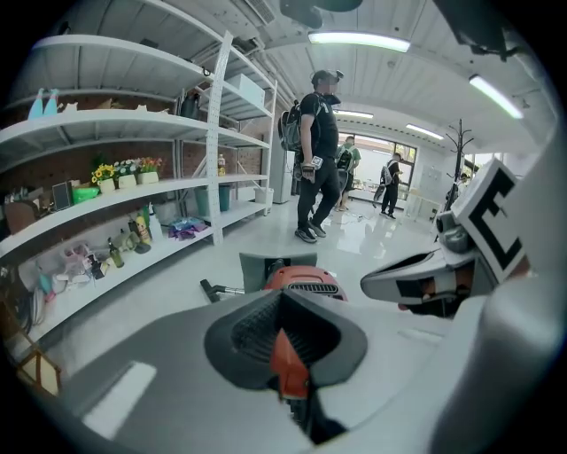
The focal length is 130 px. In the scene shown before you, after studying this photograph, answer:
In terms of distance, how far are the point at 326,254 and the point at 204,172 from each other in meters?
1.335

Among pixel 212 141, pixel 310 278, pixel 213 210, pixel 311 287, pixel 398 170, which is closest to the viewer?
pixel 311 287

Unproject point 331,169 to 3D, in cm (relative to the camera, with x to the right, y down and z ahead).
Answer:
(44.9, -53.4, 113.3)

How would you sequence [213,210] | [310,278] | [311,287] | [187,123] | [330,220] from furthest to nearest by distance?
[330,220]
[213,210]
[187,123]
[310,278]
[311,287]

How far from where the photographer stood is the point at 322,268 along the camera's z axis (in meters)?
1.022

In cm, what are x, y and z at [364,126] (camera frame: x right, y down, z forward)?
(298.1, -371.1, 374.5)

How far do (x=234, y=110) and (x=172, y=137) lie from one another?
815 mm

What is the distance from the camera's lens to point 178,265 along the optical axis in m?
0.851

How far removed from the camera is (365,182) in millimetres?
4518

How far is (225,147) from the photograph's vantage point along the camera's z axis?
5.590 feet

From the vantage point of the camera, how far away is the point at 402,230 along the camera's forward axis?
2046mm

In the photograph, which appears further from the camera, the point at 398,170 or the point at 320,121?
the point at 398,170

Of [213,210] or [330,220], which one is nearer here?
[213,210]

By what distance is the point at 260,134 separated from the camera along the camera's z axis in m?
2.356

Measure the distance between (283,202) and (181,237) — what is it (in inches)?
88.32

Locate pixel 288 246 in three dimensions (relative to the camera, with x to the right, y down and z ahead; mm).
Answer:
(54, 185, 1285)

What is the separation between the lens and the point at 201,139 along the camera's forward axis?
120.0 centimetres

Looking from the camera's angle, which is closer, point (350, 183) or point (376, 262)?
point (376, 262)

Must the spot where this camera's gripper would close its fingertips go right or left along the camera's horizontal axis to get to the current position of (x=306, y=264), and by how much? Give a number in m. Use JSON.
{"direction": "right", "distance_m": 0.076}

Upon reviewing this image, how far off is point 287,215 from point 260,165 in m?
1.354

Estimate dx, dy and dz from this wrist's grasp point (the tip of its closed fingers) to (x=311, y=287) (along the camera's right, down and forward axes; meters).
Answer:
(0.050, 0.067, 0.143)

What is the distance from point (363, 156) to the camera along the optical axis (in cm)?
420.8

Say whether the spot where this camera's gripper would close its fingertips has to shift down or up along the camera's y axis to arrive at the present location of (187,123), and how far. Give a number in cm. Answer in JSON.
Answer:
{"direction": "up", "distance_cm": 72.4}

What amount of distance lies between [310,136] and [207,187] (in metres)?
0.906

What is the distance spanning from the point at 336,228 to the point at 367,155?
427.0 centimetres

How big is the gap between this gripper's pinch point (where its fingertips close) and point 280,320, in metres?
0.028

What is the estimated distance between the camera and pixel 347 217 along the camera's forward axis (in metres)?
2.412
